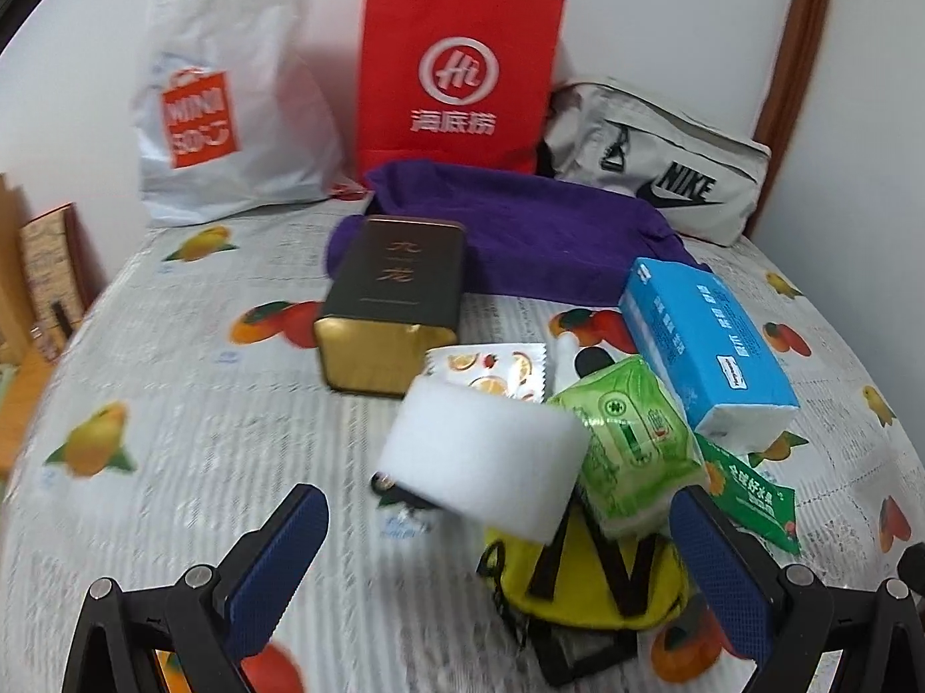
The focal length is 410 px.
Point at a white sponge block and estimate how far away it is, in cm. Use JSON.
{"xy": [481, 462], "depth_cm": 15.3}
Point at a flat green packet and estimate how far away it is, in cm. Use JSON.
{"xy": [754, 502], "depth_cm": 19.0}
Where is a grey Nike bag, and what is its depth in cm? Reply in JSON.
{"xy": [660, 162], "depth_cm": 45.0}
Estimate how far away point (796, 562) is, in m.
0.20
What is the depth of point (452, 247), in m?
0.26
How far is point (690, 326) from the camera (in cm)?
25.5
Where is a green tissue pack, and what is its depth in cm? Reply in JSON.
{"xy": [630, 442], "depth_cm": 17.1}
